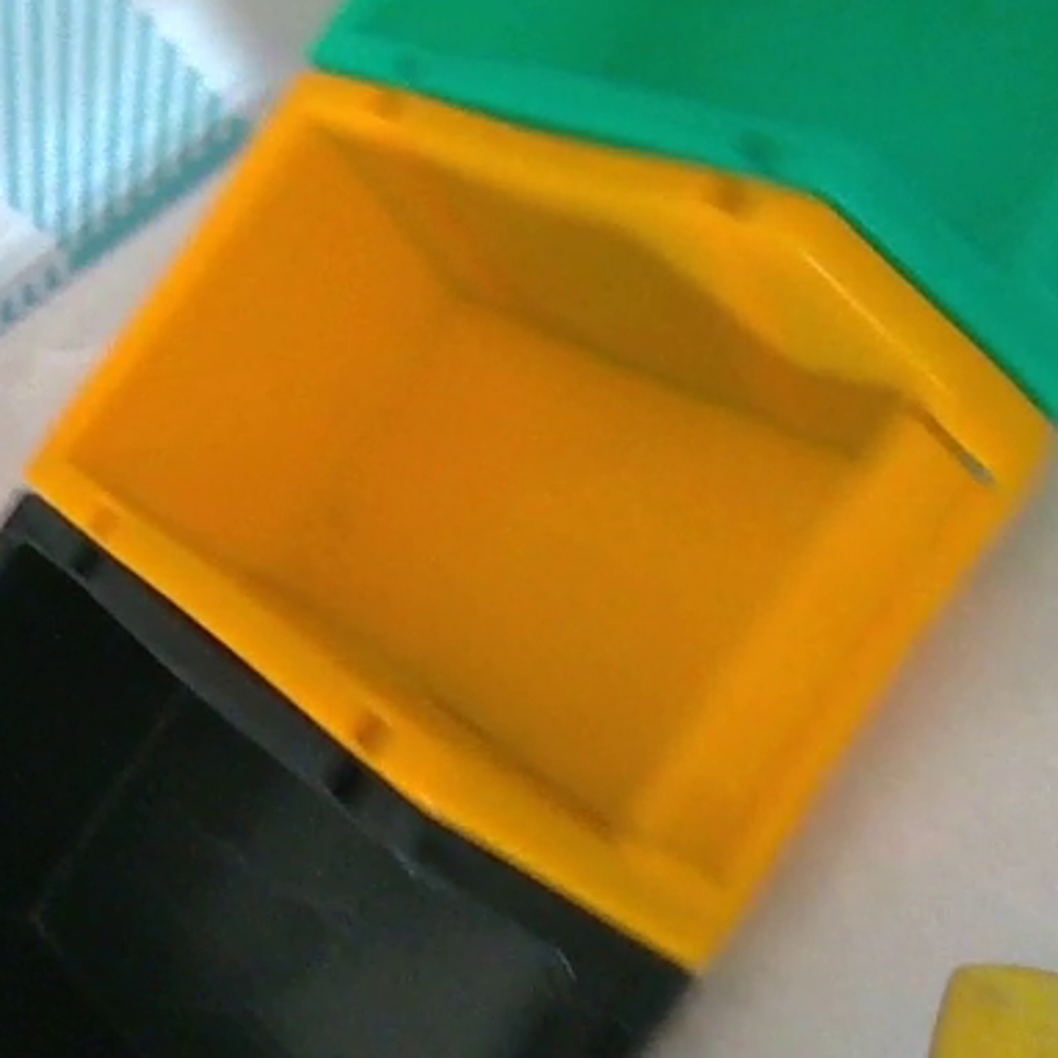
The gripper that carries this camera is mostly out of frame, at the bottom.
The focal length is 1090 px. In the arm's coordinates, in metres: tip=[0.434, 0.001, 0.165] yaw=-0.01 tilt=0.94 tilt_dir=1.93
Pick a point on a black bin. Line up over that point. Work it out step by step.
Black bin: pixel (258, 1028)
Where the gripper would land: (758, 1051)
Offset right in the picture ~ -0.120 m
Offset up in the picture ~ 0.007 m
Picture right, in the arm's axes = (cos(yaw), sin(yaw)) = (cos(-0.01), sin(-0.01)) = (1.000, -0.010)
Picture up, in the arm's axes = (-sin(yaw), cos(yaw)) = (0.010, 1.000)
Move = offset right * picture right + offset up * picture up = -0.120 * (1.000, -0.010) + 0.007 * (0.010, 1.000) = (-0.120, 0.008) m
New position = tip + move = (0.434, 0.001) + (-0.120, 0.008) = (0.314, 0.009) m
Distance to move = sqrt((-0.120)**2 + 0.008**2) = 0.120 m
Lined up before moving (within 0.02 m)? 0.120 >= 0.02, so no
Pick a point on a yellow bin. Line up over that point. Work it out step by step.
Yellow bin: pixel (559, 451)
Where the gripper would land: (758, 1051)
Offset right in the picture ~ -0.030 m
Offset up in the picture ~ 0.146 m
Picture right, in the arm's axes = (cos(yaw), sin(yaw)) = (cos(-0.01), sin(-0.01)) = (1.000, -0.010)
Picture up, in the arm's axes = (-sin(yaw), cos(yaw)) = (0.010, 1.000)
Move = offset right * picture right + offset up * picture up = -0.030 * (1.000, -0.010) + 0.146 * (0.010, 1.000) = (-0.029, 0.146) m
New position = tip + move = (0.434, 0.001) + (-0.029, 0.146) = (0.405, 0.147) m
Distance to move = sqrt((-0.029)**2 + 0.146**2) = 0.149 m
Lined up before moving (within 0.02 m)? 0.149 >= 0.02, so no
